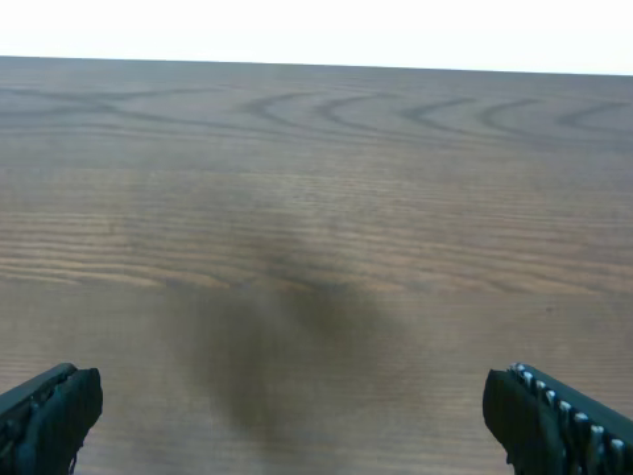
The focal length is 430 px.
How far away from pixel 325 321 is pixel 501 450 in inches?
11.22

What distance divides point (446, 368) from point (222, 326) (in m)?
0.189

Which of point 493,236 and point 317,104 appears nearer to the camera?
point 493,236

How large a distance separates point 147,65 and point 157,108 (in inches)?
3.76

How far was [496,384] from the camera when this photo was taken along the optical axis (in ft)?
0.306

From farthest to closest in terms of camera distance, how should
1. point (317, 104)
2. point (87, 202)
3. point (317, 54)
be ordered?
point (317, 54) > point (317, 104) > point (87, 202)

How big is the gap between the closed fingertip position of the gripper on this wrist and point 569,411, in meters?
0.053

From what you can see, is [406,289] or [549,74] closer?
[406,289]

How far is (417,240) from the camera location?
0.428 metres

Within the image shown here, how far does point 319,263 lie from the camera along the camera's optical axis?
40.5 centimetres

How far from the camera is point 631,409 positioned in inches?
13.68

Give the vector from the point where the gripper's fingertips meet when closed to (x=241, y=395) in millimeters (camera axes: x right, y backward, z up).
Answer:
(-53, -235, -89)

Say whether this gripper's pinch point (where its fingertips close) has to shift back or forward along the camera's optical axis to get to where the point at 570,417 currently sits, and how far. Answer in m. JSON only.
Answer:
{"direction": "back", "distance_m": 0.022}

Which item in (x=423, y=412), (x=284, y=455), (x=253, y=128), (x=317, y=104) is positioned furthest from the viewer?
(x=317, y=104)

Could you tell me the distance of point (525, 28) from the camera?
560 millimetres

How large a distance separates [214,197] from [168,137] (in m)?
0.109

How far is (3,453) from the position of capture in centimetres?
6.1

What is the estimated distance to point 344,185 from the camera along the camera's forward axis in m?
0.464

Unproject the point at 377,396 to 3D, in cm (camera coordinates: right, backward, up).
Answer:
(4.8, -33.8, -12.5)

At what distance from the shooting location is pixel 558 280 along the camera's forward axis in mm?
413

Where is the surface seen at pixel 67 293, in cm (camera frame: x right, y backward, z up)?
(-22.1, -36.8, -5.0)

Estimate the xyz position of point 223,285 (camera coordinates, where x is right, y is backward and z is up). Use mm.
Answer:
(-84, -384, -44)

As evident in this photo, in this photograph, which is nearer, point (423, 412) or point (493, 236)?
point (423, 412)

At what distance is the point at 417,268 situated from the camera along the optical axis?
410 mm

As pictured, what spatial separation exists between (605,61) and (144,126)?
62.0cm

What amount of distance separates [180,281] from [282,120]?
24.0 cm

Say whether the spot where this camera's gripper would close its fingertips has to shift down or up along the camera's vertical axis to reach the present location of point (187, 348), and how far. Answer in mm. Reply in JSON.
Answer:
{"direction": "down", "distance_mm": 58}
